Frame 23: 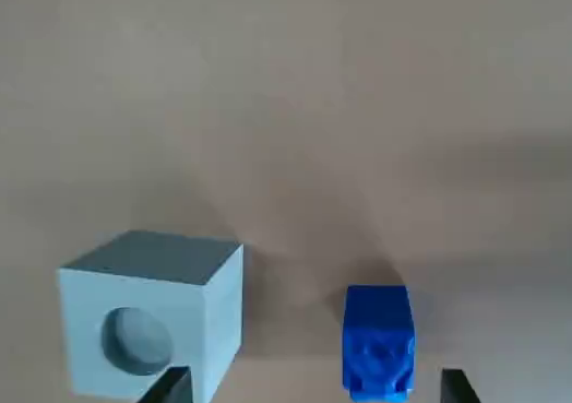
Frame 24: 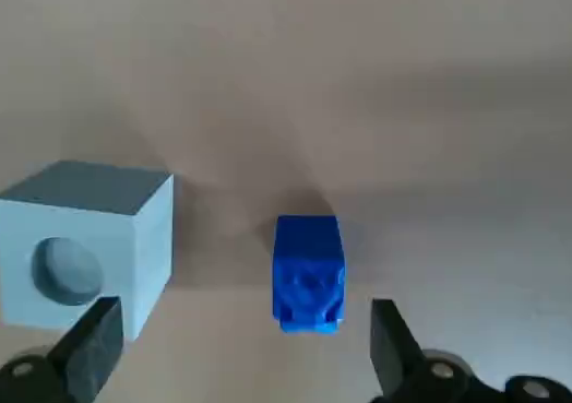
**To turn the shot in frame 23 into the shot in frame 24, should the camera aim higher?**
no

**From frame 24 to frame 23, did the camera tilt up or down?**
up

